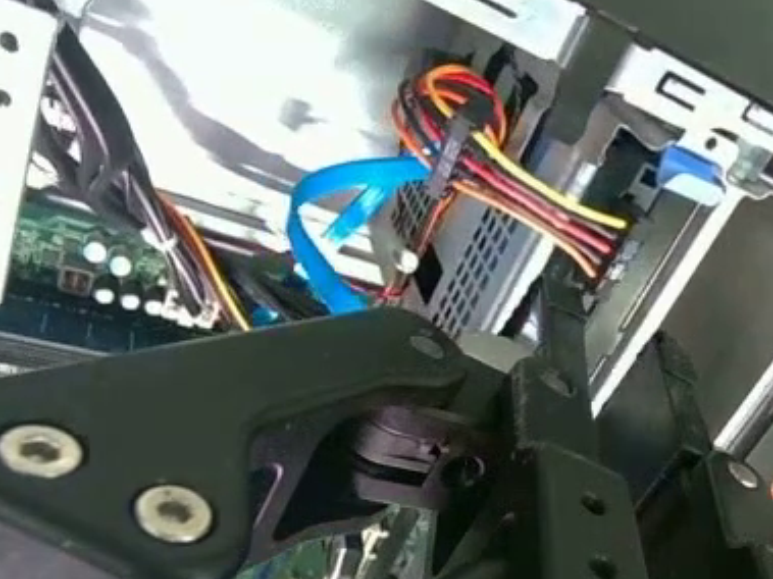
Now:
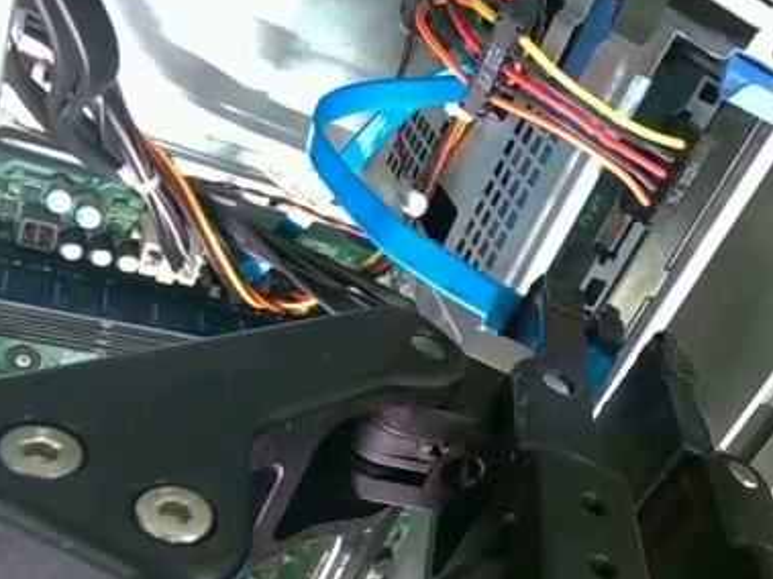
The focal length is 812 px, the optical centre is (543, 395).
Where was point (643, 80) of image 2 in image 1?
[589, 167]
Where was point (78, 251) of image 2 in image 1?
[110, 296]
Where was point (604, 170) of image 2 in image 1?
[556, 246]
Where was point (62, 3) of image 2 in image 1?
[83, 103]
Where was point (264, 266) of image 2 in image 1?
[272, 313]
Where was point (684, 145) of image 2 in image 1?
[624, 225]
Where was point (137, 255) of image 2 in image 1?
[162, 300]
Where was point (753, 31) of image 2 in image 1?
[679, 130]
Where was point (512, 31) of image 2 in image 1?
[466, 128]
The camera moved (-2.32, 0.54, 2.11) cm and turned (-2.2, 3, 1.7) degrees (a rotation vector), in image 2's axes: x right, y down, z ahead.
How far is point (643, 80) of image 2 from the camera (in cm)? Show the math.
In image 1: (589, 167)
Lens distortion: small
With the camera's turn undone = (589, 167) rotated by (2.2, -3, -1.7) degrees = (539, 133)
Parallax in x = 539 − 643 = -104 px
Pixels from centre = 539 − 543 = -4 px
Depth = (focal length × move right − pixels from centre × move ahead) ÷ parallax = (812 × (-2.32) − (-4) × 2.11) ÷ (-104) = (-1883.84 − (-8.44)) ÷ (-104) = -1875.4 ÷ (-104) = 18.0 cm
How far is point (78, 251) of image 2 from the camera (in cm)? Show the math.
In image 1: (110, 296)
Lens distortion: small
With the camera's turn undone = (110, 296) rotated by (2.2, -3, -1.7) degrees = (48, 275)
Parallax in x = 48 − 78 = -30 px
Pixels from centre = 48 − 543 = -495 px
Depth = (focal length × move right − pixels from centre × move ahead) ÷ parallax = (812 × (-2.32) − (-495) × 2.11) ÷ (-30) = (-1883.84 − (-1044.45)) ÷ (-30) = -839.39 ÷ (-30) = 28.0 cm
